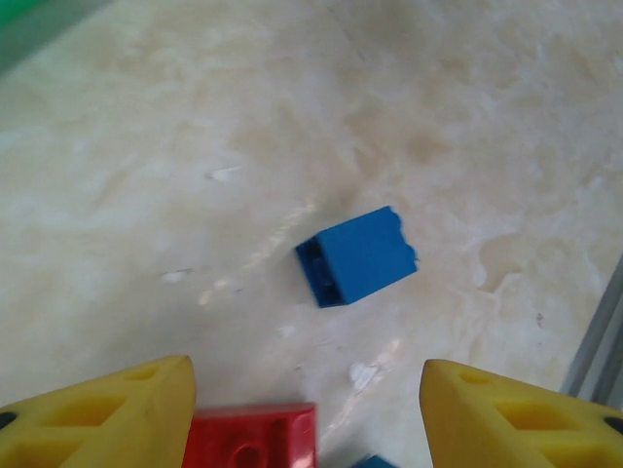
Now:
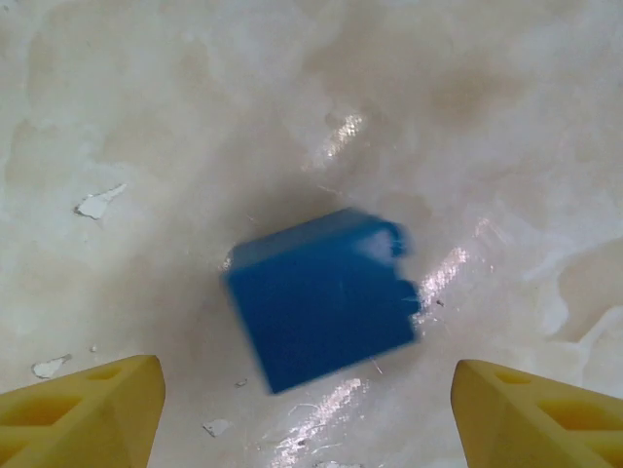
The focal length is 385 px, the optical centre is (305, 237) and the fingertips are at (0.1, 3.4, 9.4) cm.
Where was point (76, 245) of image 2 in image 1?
[206, 196]
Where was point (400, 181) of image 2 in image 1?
[393, 187]
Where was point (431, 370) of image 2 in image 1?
[417, 302]
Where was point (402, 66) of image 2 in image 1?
[391, 129]
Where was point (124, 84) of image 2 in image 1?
[245, 112]
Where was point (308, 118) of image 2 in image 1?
[345, 146]
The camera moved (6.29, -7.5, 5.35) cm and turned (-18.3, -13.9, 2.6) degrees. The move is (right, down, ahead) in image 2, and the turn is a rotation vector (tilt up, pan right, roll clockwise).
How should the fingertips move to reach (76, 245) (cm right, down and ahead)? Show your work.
Match in image 1: (206, 196)
Lens distortion: small
Corrected for the turn = (206, 196) rotated by (18.3, 13.9, -2.6) degrees = (293, 69)
Shift in x = 293 - 76 = 217 px
Pixels from centre = 293 - 305 = -12 px
Depth = (focal length * move right - pixels from centre * move ahead) / shift = (385 * 6.29 - (-12) * 5.35) / 217 = (2421.65 - (-64.2)) / 217 = 2485.85 / 217 = 11.5 cm
Right of the camera = (x - centre x) * depth / focal length = (76 - 305) * 11.5 / 385 = -6.8 cm
Down from the camera = (y - centre y) * depth / focal length = (245 - 237) * 11.5 / 385 = 0.2 cm
Offset = (right, down, depth) - fingertips = (-6.8, 0.2, 11.5) - (0.1, 3.4, 9.4) = (-6.9, -3.2, 2.1) cm
Between the fingers? no
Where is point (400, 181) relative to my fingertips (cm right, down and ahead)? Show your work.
Match in image 1: (393, 187)
Lens distortion: small
Corrected for the turn = (393, 187) rotated by (18.3, 13.9, -2.6) degrees = (510, 31)
Shift in y = 31 - 181 = -150 px
Pixels from centre = 31 - 237 = -206 px
Depth = (focal length * move down - pixels from centre * move ahead) / shift = (385 * (-7.5) - (-206) * 5.35) / (-150) = (-2887.5 - (-1102.1)) / (-150) = -1785.4 / (-150) = 11.9 cm
Right of the camera = (x - centre x) * depth / focal length = (400 - 305) * 11.9 / 385 = 2.9 cm
Down from the camera = (y - centre y) * depth / focal length = (181 - 237) * 11.9 / 385 = -1.7 cm
Offset = (right, down, depth) - fingertips = (2.9, -1.7, 11.9) - (0.1, 3.4, 9.4) = (2.8, -5.1, 2.5) cm
Between the fingers? no
